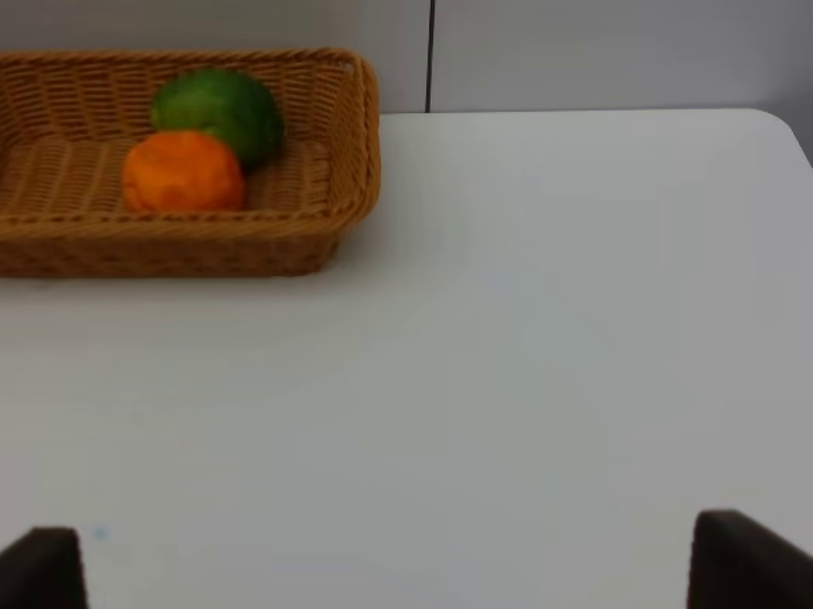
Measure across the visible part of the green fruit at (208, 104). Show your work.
Real size ≈ 9.0 cm
Edges: (163, 86), (284, 135)
Size in the image = √((284 - 163)² + (135 - 86)²) = 131 px
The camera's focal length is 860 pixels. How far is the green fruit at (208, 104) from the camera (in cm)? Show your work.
Distance = focal length × real size / size in the image = 860 × 9.0 / 131 = 59.1 cm
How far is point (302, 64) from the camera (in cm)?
63.1
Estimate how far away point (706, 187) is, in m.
0.631
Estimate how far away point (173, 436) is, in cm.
47.4
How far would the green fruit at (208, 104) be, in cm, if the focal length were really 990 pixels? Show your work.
Distance = focal length × real size / size in the image = 990 × 9.0 / 131 = 68.0 cm
